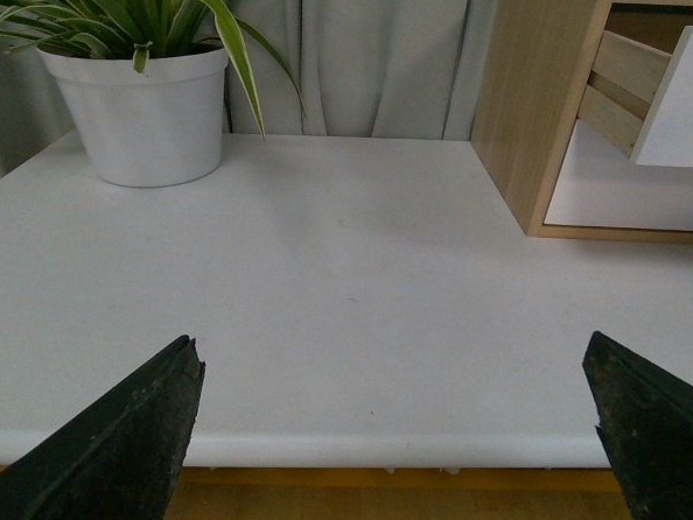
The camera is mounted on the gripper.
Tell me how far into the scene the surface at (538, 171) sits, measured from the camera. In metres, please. 0.430
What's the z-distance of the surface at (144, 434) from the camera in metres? 0.075
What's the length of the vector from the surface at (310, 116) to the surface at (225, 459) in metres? 0.495
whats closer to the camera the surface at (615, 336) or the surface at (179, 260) surface at (615, 336)
